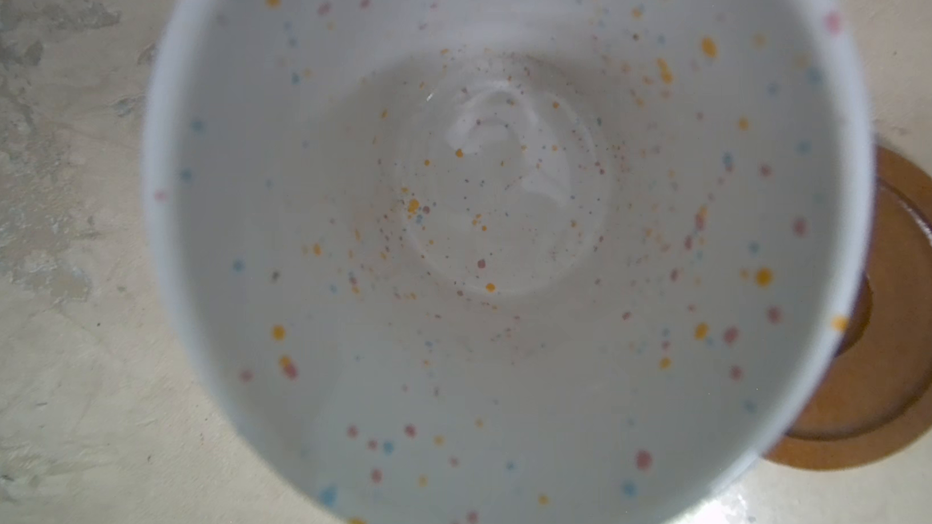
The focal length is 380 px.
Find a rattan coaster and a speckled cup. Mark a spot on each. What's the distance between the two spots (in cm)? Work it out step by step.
Rattan coaster: at (906, 356), depth ≈ 13.4 cm
Speckled cup: at (506, 139), depth ≈ 13.0 cm
Offset in the image plane ≈ 15.7 cm
Depth offset = 13.4 − 13.0 = 0.4 cm
Total distance = √(offset in the image plane² + depth offset²) = √(15.7² + 0.4²) = 15.7 cm
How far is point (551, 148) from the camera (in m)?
0.129
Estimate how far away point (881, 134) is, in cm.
14.3
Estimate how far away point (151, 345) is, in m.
0.159
